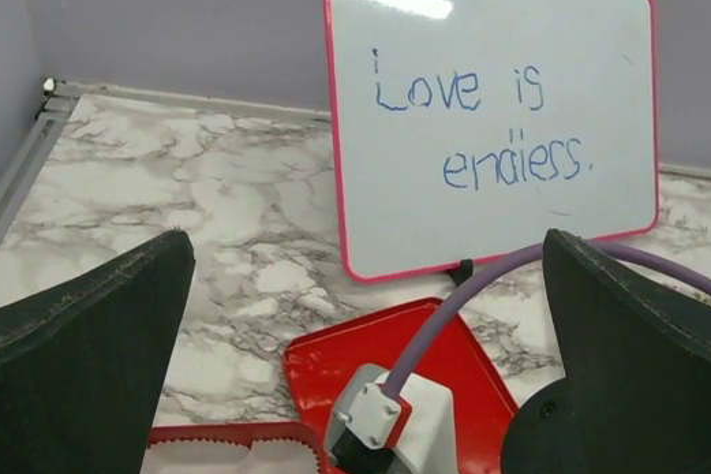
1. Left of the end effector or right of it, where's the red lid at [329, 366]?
left
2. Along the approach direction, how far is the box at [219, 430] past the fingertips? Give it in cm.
around 5.4 cm
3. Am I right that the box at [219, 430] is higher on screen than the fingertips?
no
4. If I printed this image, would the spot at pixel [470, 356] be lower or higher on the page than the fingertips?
lower
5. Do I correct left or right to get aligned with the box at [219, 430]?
left
